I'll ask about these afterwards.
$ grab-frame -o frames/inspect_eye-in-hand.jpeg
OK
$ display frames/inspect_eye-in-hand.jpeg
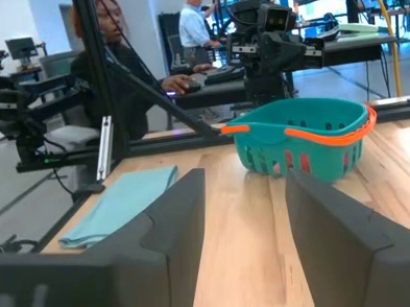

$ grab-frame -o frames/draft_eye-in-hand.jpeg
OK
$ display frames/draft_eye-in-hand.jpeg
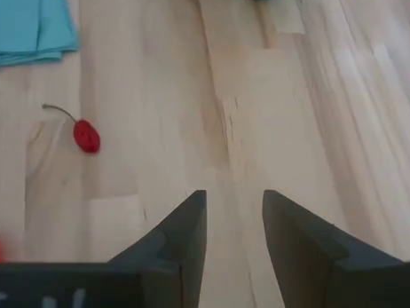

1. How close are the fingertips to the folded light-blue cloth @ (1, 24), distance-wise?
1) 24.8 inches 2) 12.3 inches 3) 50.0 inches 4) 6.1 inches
2) 12.3 inches
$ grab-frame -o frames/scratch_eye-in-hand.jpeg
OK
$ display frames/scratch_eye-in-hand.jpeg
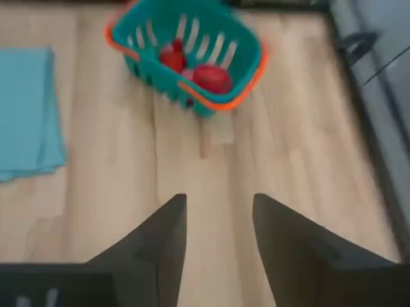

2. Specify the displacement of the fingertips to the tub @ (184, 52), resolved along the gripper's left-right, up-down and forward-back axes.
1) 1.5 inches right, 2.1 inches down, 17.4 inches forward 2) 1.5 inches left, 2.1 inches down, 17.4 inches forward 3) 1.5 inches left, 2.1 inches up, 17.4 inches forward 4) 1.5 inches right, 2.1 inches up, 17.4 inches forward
3) 1.5 inches left, 2.1 inches up, 17.4 inches forward
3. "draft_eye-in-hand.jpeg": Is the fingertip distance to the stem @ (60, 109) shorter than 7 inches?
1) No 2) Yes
1) No
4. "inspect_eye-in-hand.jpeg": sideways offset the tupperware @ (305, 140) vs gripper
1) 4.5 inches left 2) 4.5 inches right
2) 4.5 inches right
